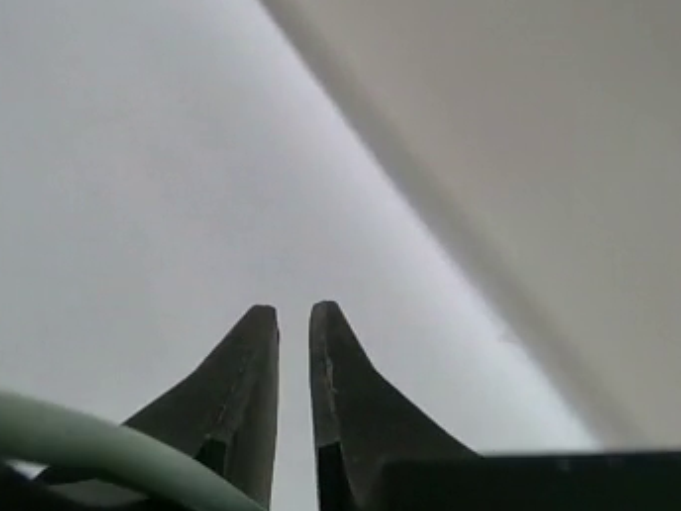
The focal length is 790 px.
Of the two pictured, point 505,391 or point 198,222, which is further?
point 505,391

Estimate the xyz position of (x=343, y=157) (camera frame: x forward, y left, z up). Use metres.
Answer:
(0.619, -0.002, 0.078)

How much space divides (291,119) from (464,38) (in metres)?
0.155

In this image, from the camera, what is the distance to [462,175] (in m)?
0.595

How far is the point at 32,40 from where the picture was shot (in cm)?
54.8

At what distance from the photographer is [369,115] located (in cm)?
63.6

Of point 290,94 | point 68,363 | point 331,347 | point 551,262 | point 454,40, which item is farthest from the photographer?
point 290,94

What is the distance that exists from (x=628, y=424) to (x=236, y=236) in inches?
12.88

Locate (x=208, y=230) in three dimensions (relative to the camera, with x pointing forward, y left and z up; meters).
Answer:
(0.551, 0.093, 0.018)

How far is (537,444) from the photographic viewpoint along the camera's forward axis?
23.41 inches

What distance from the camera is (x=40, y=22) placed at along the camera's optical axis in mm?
555

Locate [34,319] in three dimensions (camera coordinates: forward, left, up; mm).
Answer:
(482, 190, -40)

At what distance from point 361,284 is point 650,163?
0.219 metres

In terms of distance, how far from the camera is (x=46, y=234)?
503mm

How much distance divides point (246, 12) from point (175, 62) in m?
0.084

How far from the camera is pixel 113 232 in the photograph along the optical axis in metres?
0.522

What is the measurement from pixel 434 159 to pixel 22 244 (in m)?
0.307

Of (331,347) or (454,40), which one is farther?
(454,40)

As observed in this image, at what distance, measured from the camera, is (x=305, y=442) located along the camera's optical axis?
0.274 ft

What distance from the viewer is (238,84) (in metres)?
0.605

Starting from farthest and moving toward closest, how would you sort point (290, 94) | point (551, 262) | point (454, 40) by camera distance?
1. point (290, 94)
2. point (551, 262)
3. point (454, 40)

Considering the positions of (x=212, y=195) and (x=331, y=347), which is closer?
(x=331, y=347)

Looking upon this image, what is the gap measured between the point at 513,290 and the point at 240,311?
8.67 inches
